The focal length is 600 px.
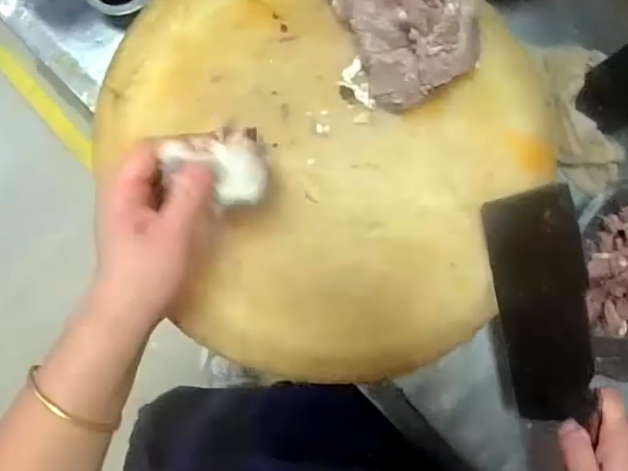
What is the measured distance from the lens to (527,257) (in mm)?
461

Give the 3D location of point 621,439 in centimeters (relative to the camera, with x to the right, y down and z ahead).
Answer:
(23.8, 14.9, 38.8)

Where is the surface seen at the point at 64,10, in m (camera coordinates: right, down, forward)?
(-0.252, -0.239, 0.548)

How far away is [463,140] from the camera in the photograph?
52.1cm

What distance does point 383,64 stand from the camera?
1.578 feet

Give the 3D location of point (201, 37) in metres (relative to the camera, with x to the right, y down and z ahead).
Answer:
(-0.097, -0.178, 0.505)

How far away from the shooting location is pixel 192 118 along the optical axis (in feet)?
1.625

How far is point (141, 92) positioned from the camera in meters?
0.489

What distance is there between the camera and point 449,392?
0.550m

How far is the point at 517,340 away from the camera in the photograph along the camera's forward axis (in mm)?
489

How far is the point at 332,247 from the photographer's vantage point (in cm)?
50.8

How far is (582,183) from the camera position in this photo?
575mm
